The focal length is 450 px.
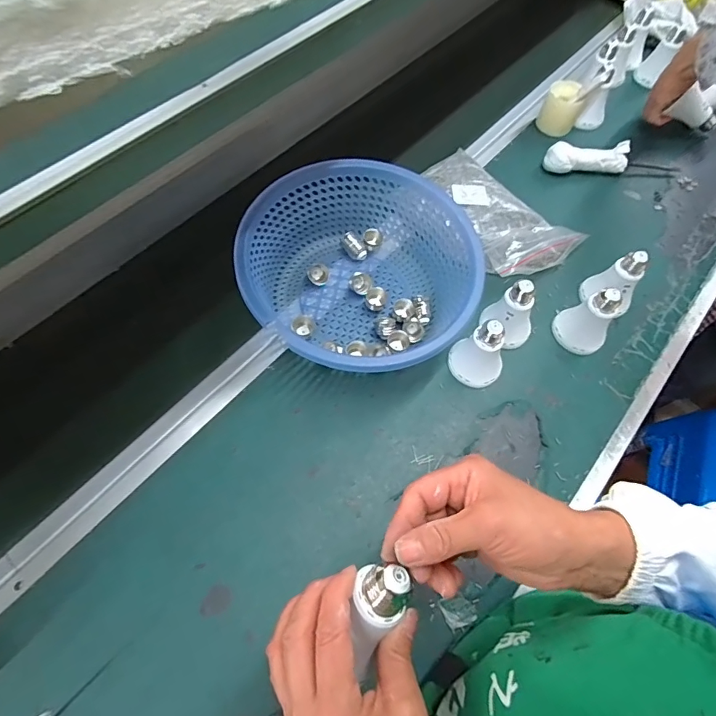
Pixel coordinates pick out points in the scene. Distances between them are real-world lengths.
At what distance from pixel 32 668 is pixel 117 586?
0.089 meters

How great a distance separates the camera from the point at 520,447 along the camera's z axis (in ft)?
1.709

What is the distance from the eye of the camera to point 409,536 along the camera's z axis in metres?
0.250

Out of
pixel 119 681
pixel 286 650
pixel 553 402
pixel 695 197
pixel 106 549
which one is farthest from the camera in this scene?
pixel 695 197

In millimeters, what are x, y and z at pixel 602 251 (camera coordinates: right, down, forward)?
(357, -156, 660)

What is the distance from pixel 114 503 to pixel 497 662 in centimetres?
40.1

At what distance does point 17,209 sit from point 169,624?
2.256 feet

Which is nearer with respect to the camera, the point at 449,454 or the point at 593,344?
the point at 449,454

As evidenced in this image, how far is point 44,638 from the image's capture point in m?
0.424

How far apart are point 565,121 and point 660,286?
33.0 centimetres

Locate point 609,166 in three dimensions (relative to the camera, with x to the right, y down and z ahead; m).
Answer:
(0.401, -0.306, 0.719)

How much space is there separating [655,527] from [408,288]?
1.352 feet

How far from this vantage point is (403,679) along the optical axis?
0.243 metres

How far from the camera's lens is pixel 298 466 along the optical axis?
1.649ft

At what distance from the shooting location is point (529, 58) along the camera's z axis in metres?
0.907

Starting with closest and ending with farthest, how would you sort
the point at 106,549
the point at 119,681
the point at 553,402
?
1. the point at 119,681
2. the point at 106,549
3. the point at 553,402

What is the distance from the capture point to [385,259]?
62.7 centimetres

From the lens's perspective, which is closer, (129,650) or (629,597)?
(629,597)

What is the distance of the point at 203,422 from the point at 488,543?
0.378 meters

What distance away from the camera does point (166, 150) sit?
2.712 feet

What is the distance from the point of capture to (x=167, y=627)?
428mm

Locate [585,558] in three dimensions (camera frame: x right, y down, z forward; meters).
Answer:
(0.124, 0.109, 0.245)

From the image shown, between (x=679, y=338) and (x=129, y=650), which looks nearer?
(x=129, y=650)
